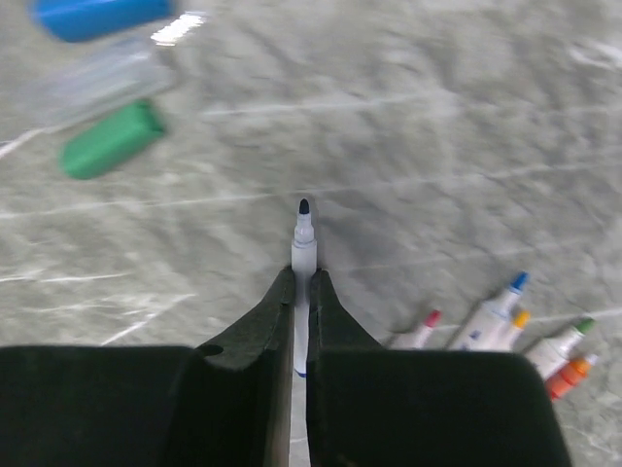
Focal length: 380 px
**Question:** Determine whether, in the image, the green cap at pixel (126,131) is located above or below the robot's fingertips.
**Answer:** above

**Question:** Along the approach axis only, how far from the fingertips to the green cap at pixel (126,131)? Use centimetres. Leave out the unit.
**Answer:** 0.9

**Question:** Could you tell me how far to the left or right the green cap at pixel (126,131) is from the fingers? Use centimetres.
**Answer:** 4.9 to the left

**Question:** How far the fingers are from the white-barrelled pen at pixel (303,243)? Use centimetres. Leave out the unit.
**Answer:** 1.8

